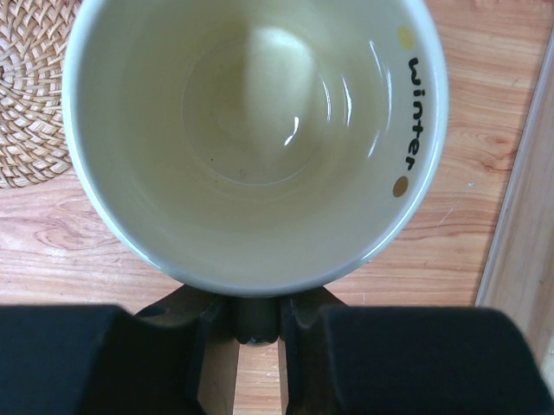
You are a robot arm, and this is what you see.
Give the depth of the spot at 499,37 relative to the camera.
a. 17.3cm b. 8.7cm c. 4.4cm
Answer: a. 17.3cm
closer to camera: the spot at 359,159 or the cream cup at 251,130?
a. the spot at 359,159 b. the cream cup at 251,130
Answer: a. the spot at 359,159
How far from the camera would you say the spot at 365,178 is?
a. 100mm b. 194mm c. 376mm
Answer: a. 100mm
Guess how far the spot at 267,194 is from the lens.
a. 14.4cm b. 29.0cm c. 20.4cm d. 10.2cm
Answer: a. 14.4cm
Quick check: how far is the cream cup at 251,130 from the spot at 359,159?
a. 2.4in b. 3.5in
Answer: a. 2.4in
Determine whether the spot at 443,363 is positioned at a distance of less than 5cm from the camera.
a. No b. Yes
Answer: b. Yes
